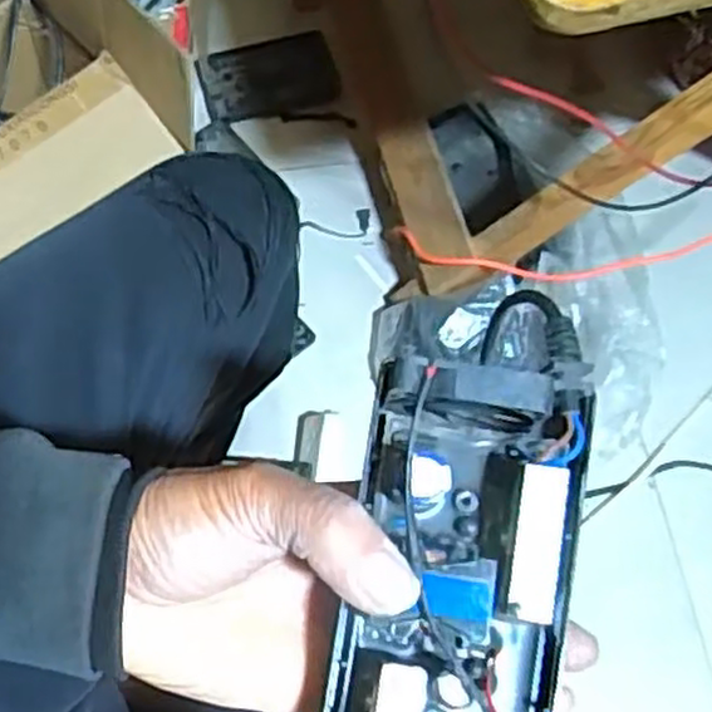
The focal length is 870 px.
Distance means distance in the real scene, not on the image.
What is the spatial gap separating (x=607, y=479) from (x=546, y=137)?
37.5 cm

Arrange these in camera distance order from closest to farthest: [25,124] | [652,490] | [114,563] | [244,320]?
1. [114,563]
2. [244,320]
3. [25,124]
4. [652,490]

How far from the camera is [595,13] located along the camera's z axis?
438mm

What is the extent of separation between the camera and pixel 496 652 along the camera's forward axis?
0.981ft

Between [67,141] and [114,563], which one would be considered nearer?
[114,563]

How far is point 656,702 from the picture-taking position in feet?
2.894

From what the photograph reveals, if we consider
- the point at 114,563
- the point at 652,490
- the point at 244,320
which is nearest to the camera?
the point at 114,563

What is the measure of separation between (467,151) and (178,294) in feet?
1.952

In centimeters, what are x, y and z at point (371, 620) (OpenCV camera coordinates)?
(0.4, 9.1, 30.1)

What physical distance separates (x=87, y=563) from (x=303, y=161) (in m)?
0.804

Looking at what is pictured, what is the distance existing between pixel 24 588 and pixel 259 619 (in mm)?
85

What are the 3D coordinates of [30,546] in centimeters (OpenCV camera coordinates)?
(-11.1, 6.6, 28.0)

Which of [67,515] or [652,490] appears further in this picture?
[652,490]

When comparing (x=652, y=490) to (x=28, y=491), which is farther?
(x=652, y=490)

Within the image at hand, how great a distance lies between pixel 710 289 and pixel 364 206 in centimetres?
36.7

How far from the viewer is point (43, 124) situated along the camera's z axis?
2.140 ft

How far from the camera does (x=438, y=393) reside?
28.9 cm

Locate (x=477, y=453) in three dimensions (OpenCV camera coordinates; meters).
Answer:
(0.040, 0.035, 0.318)

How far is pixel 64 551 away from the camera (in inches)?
11.10

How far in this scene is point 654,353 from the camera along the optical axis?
0.844 m

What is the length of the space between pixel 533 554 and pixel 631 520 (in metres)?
0.678

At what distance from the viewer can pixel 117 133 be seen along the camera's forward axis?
2.175 feet

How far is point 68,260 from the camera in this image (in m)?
0.498
